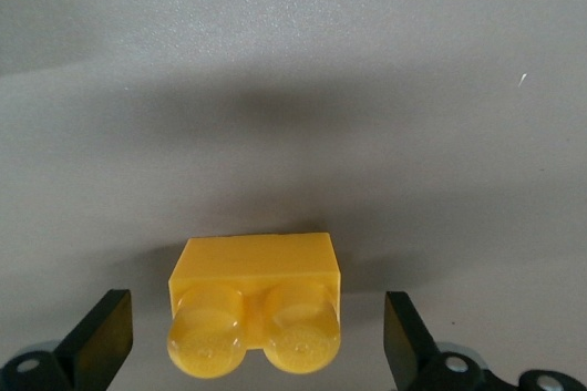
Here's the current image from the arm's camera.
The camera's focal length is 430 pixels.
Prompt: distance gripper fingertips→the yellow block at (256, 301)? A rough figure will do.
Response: 1 cm

